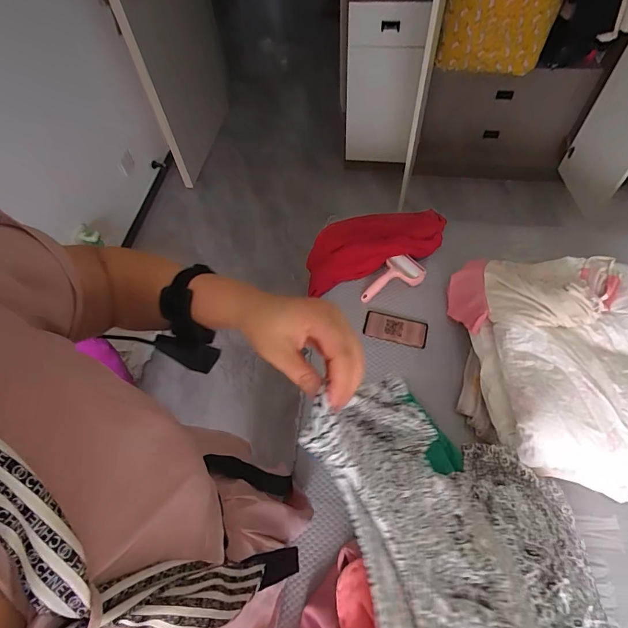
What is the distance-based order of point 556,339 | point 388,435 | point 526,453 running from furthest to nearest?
point 556,339 > point 526,453 > point 388,435

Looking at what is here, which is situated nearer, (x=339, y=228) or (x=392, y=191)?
(x=339, y=228)

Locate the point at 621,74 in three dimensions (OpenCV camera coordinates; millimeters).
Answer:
(1116, -870, 1450)

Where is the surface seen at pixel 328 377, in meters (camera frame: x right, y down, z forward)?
(0.012, 0.051, 0.319)

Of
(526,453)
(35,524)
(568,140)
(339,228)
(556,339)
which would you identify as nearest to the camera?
(35,524)

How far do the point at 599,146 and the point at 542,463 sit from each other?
1.445 metres

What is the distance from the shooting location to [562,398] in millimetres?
725

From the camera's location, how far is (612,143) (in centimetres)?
151.8

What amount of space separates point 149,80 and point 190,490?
1.788m

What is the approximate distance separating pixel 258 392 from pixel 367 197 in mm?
975

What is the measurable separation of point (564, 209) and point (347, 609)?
5.517ft

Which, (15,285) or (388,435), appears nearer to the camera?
(15,285)

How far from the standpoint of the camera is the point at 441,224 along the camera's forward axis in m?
1.114

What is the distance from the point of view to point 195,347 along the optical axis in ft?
1.326

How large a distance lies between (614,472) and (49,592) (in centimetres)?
90.8

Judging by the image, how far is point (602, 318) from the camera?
82.4 centimetres

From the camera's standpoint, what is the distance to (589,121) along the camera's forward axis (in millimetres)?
1577

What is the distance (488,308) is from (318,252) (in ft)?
1.490

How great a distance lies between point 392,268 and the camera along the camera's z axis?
3.384ft

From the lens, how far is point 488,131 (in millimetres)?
1681

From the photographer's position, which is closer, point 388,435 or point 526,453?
point 388,435

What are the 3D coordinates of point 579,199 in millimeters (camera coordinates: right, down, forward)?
(1112, -481, 1673)

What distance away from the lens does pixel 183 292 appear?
1.275 ft
